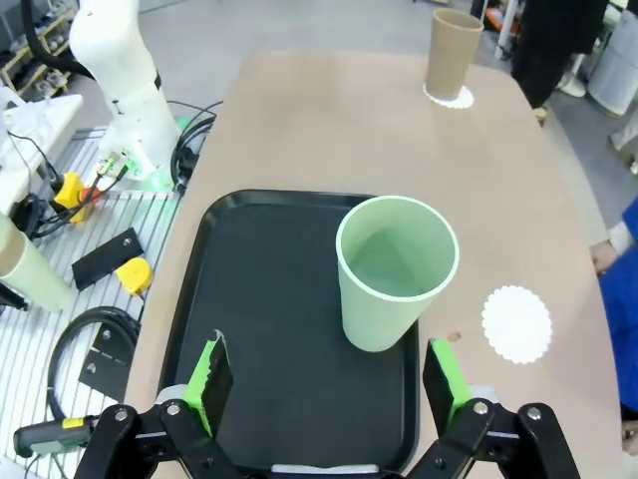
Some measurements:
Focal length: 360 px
How far does pixel (382, 65) sit from pixel (141, 181) in cm? Tell me briefly.
Answer:
Estimated: 54.1 cm.
Is it pixel (141, 181) or pixel (358, 124) that's farther from the camera? Tell me briefly.
Answer:
I think pixel (141, 181).
I'm trying to figure out if pixel (382, 65) or pixel (571, 75) is closer to the camera. Which? Tell me briefly.
Answer:
Pixel (382, 65), it seems.
Need depth of pixel (453, 301) from the camera. [cm] Tell me briefly.
Answer:
Roughly 39.4 cm from the viewpoint.
Pick the nearer of pixel (495, 119) and pixel (327, 455). Tell me briefly.
Answer:
Pixel (327, 455) is closest.
